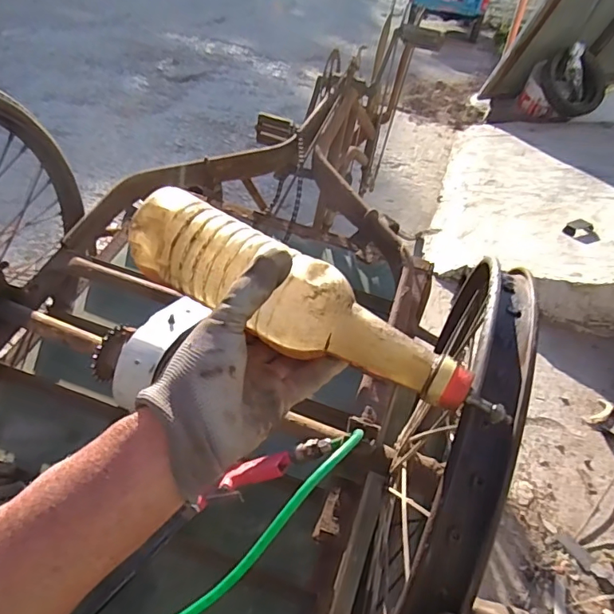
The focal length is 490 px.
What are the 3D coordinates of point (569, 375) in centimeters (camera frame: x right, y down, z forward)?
(74.9, 19.4, 138.8)

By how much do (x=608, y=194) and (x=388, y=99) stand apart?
3.772 feet

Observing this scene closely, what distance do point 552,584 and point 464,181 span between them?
6.520 feet

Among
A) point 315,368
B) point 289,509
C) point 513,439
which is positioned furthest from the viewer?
point 289,509

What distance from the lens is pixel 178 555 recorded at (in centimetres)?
59.2

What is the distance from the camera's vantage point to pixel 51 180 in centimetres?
87.7

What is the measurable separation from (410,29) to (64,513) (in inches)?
49.45

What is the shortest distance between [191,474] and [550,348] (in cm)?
141.6

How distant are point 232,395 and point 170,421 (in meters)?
0.041

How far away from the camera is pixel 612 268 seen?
5.188 ft

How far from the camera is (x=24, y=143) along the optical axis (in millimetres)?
799

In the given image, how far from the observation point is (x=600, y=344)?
1.480 meters

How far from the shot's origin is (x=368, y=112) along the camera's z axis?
172.9 centimetres

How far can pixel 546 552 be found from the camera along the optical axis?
3.086 feet

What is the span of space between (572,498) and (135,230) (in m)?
1.072

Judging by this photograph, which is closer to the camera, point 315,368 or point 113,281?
point 315,368

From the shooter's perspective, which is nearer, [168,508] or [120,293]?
[168,508]

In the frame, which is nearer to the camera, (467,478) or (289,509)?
(467,478)

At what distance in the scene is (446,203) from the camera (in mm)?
2250

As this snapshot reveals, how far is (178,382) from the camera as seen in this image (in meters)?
0.301

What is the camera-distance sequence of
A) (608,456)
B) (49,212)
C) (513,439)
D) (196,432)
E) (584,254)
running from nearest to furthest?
(196,432) < (513,439) < (49,212) < (608,456) < (584,254)

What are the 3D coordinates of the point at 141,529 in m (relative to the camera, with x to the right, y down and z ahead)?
(-0.098, 0.131, 0.287)

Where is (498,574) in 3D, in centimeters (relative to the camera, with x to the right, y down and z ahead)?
(35.6, 49.6, 90.3)
